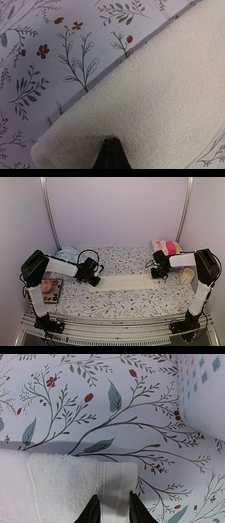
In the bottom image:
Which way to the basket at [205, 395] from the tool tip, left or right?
right
